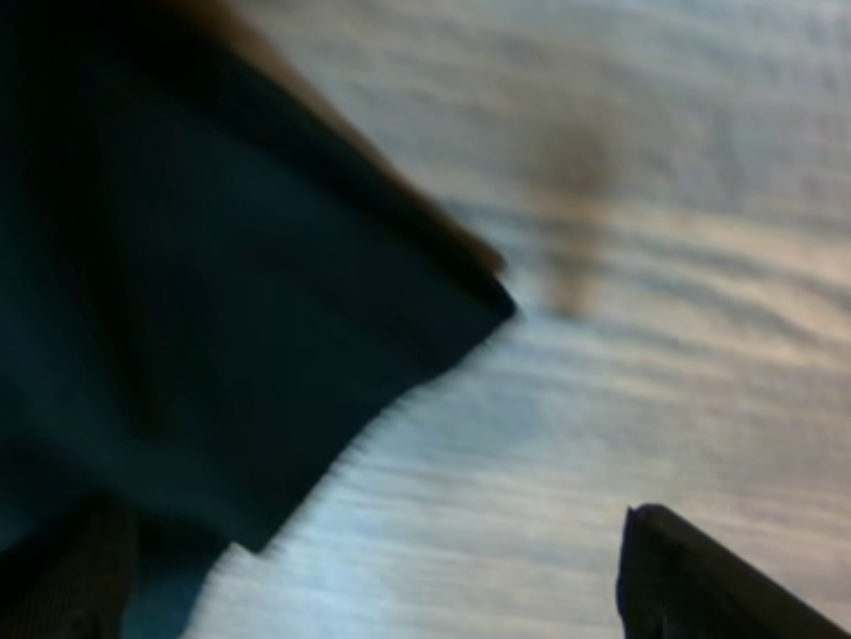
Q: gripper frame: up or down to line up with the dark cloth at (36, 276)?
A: up
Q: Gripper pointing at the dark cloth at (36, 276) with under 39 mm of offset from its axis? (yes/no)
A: no
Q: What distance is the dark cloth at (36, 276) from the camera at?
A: 104 mm
